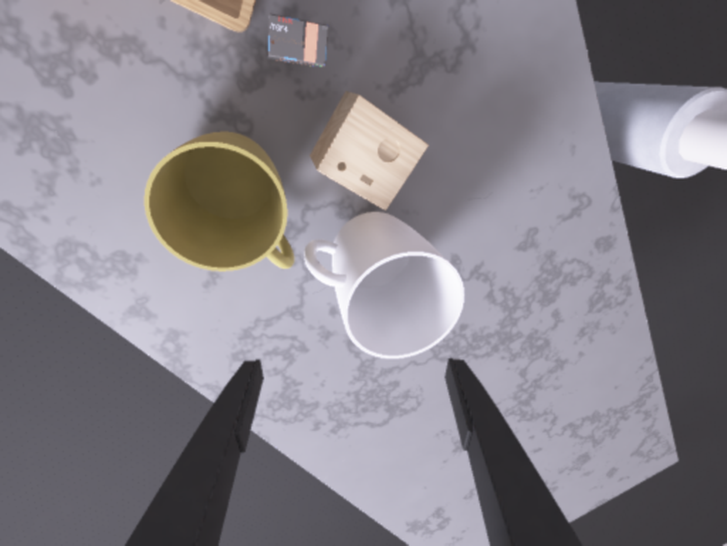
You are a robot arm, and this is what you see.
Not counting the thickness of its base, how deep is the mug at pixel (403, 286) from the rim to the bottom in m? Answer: 0.105
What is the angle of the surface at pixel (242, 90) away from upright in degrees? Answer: 90
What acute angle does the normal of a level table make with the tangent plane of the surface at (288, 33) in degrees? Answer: 90
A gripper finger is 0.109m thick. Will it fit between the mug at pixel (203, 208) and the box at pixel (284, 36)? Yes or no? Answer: No.
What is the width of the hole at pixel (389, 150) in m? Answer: 0.018
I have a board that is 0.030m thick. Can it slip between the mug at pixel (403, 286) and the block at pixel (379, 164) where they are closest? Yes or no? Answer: No.
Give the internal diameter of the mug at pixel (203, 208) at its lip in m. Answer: 0.085
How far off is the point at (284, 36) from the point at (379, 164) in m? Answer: 0.111
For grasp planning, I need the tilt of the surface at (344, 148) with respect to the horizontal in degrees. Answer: 0
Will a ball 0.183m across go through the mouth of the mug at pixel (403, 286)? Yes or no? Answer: No.
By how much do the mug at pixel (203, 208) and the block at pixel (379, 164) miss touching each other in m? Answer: 0.028
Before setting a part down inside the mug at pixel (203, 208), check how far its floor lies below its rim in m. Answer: 0.088
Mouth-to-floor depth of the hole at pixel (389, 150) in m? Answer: 0.004
